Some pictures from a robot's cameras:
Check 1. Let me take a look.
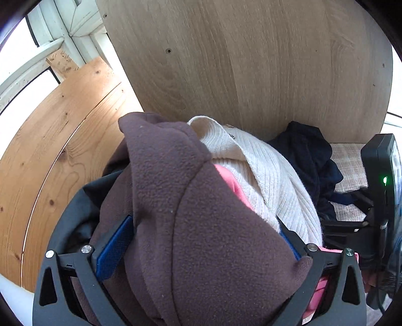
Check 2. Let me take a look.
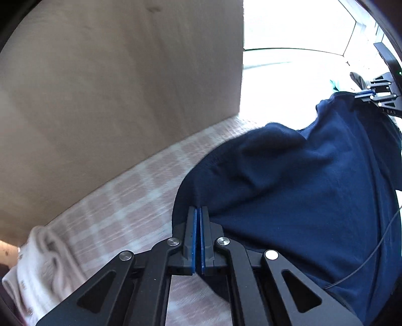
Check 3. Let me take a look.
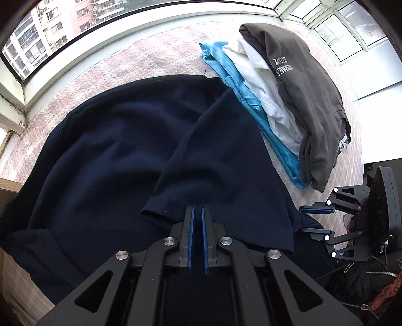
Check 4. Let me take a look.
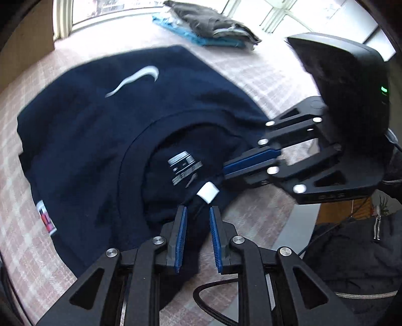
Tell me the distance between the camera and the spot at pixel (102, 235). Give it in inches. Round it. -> about 4 inches
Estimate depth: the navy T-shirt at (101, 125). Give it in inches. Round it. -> about 5 inches
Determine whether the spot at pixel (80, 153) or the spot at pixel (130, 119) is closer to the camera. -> the spot at pixel (80, 153)
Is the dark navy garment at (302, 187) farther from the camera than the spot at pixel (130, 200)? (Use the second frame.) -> no
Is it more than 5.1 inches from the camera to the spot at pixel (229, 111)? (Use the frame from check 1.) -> yes
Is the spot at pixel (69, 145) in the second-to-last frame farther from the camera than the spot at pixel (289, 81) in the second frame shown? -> no
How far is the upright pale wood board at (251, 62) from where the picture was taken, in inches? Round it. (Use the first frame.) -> about 6 inches
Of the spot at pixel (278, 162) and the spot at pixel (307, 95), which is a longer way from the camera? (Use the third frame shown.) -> the spot at pixel (278, 162)
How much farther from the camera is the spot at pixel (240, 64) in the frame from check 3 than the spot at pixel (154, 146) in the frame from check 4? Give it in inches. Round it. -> 2 inches
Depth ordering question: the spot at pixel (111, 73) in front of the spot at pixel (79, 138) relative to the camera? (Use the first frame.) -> no
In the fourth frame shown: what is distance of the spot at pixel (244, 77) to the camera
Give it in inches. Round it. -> about 9 inches
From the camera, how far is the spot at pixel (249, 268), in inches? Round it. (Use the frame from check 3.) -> about 2 inches
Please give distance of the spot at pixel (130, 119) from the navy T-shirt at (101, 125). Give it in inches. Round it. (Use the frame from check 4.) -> about 1 inch
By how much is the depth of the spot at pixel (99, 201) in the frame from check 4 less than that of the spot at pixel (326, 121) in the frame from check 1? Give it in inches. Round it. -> 4 inches
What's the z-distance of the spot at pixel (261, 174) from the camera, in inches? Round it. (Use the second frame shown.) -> about 5 inches
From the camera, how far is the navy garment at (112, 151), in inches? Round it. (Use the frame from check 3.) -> about 5 inches
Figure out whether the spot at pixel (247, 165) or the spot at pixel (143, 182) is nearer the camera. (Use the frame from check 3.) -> the spot at pixel (143, 182)
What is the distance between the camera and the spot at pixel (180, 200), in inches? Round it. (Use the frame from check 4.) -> about 5 inches
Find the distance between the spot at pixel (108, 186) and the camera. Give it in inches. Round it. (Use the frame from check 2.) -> about 6 inches
